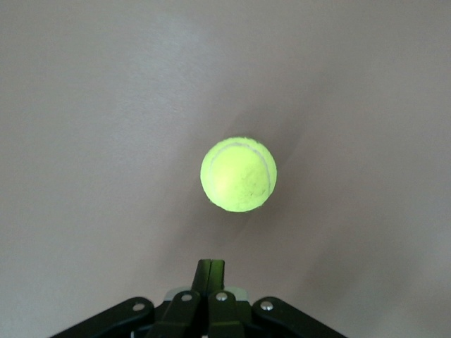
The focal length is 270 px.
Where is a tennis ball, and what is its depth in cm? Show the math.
Location: (238, 170)
Opposite edges: (200, 174), (276, 174)
Size in pixels = 276 - 200 = 76 px
Real size ≈ 6.6 cm
Distance from the camera = focal length * real size / size in pixels = 270 * 6.6 / 76 = 23.4 cm
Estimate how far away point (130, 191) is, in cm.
26.6
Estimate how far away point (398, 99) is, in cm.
27.7
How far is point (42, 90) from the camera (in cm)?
24.3
